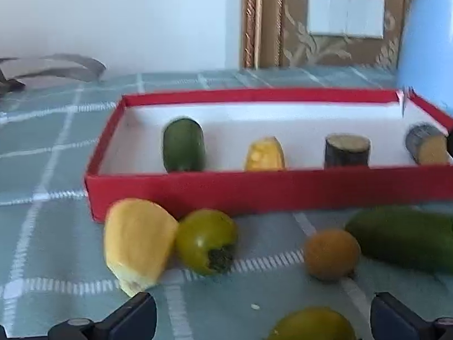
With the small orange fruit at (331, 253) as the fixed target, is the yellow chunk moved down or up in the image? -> down
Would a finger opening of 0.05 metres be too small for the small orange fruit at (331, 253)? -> nope
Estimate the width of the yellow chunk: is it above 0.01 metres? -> yep
